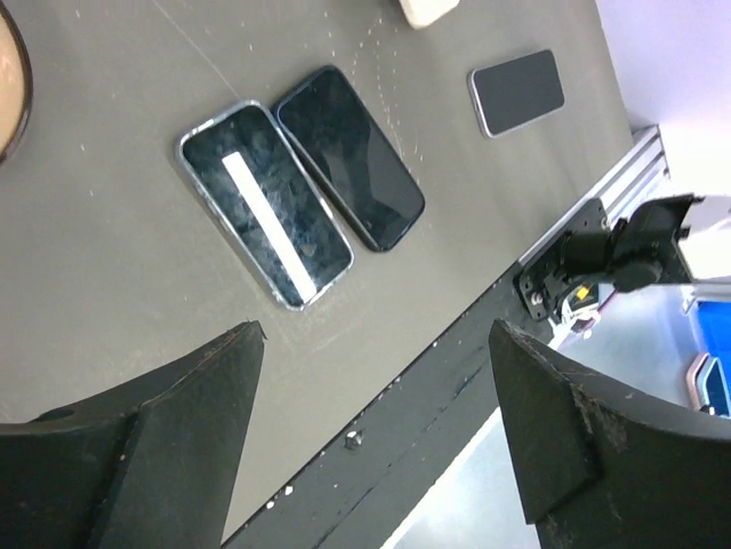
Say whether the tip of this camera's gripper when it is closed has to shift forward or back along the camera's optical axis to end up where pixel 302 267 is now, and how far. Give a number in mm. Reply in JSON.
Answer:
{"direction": "forward", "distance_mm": 199}

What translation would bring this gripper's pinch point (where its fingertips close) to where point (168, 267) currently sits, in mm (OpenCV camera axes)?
(-139, -25, 153)

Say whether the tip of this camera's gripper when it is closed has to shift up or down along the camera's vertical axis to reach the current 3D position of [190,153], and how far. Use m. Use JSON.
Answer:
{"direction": "up", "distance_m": 0.101}

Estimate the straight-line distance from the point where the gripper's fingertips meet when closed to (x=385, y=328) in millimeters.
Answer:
259

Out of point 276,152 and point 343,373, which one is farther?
point 343,373

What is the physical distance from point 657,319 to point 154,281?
72.3 cm

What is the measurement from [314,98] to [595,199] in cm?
41.3

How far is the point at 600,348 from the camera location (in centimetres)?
61.0

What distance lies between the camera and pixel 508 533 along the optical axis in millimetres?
508

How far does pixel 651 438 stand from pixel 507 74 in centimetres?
49.6

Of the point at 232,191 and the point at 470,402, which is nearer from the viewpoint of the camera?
the point at 232,191

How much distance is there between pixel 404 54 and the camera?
1.346 feet

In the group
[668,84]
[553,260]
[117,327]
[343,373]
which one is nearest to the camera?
[117,327]

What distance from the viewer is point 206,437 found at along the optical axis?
101mm

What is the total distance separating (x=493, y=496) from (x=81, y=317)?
1.457 ft

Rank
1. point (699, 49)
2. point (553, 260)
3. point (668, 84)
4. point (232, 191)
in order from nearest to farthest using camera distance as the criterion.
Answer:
point (232, 191)
point (553, 260)
point (699, 49)
point (668, 84)

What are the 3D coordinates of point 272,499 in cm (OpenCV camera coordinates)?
(-7.8, 17.5, 34.8)

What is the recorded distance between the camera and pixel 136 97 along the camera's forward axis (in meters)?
0.29

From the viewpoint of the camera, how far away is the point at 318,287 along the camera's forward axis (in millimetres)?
357

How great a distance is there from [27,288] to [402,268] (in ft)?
0.92

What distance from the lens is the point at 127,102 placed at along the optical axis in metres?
0.28

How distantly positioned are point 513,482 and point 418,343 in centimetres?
22.5

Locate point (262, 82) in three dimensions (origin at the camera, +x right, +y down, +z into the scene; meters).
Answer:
(-0.083, -0.145, 0.335)

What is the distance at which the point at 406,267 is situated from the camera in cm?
41.7

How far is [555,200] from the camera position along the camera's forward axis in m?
0.55

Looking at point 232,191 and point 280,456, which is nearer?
point 232,191

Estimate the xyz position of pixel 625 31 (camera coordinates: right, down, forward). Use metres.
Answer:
(0.357, -0.342, 0.620)
